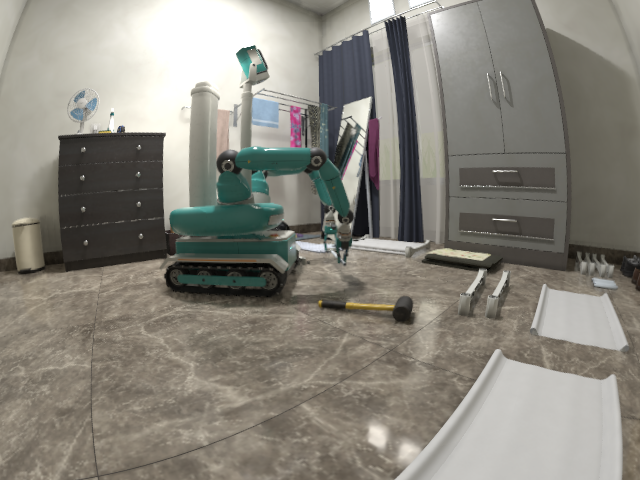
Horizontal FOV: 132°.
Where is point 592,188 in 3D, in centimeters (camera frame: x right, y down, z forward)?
(190.5, -36.0, 125.1)

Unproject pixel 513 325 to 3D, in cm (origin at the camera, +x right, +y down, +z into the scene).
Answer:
(59.0, 26.1, 67.7)

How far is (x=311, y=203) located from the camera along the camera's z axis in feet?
10.475

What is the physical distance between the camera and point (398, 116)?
7.450 feet

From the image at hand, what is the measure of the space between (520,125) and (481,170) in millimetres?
392

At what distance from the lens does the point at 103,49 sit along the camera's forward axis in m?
1.466

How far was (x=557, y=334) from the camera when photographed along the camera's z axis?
564 millimetres

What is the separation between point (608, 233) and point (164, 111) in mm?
3622

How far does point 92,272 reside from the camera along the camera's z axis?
132.8 cm

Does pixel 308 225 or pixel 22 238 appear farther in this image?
pixel 308 225

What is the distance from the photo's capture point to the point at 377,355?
61.8 centimetres

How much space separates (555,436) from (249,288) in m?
1.142

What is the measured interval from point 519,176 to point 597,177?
767 mm

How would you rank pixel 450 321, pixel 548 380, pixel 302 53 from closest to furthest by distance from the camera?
pixel 548 380 < pixel 450 321 < pixel 302 53

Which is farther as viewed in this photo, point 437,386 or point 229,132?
point 229,132

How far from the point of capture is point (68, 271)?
51.41 inches

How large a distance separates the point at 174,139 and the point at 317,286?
1.890 meters

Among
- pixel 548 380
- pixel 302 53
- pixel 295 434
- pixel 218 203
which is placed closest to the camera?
pixel 295 434

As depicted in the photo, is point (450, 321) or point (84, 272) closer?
point (450, 321)

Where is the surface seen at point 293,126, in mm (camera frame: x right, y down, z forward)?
(-257, -1102, 2539)

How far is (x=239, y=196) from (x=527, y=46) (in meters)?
1.888

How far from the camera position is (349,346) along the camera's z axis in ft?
2.196

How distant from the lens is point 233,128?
8.046 feet
